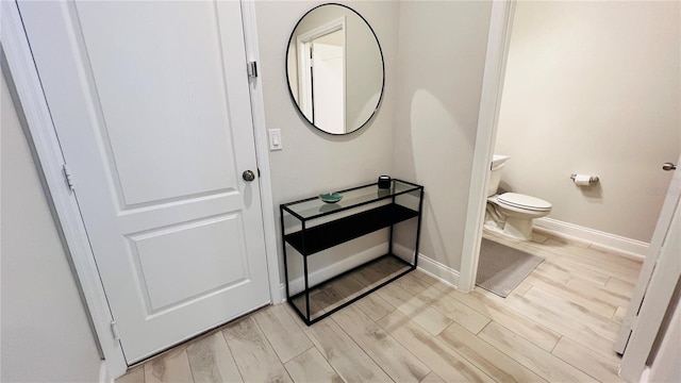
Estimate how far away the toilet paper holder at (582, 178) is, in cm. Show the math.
Endpoints: (570, 177), (598, 179)
Physical size ≈ 26.5 cm
Apparent size = sqrt((598 - 570)^2 + (179 - 177)^2) = 28 px
Focal length ≈ 280 px
Depth = focal length * physical size / apparent size = 280 * 26.5 / 28 = 265.0 cm
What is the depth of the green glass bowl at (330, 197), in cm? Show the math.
Endpoints: (320, 199), (342, 196)
Physical size ≈ 14.9 cm
Apparent size = sqrt((342 - 320)^2 + (199 - 196)^2) = 22 px
Depth = focal length * physical size / apparent size = 280 * 14.9 / 22 = 189.6 cm
